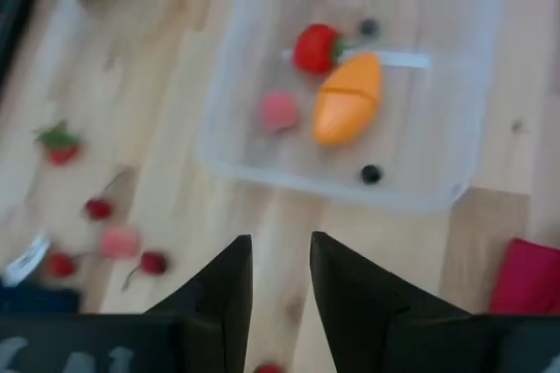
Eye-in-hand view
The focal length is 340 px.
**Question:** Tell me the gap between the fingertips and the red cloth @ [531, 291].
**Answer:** Roughly 7.8 inches

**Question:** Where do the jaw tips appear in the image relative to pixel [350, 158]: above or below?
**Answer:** Below

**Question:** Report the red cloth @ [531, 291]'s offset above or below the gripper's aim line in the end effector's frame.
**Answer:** 3.0 inches down

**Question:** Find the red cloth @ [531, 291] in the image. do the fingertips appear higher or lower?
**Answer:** Higher

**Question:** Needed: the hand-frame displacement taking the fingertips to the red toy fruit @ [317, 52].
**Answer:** 1.7 inches to the right, then 2.7 inches up, then 7.4 inches forward

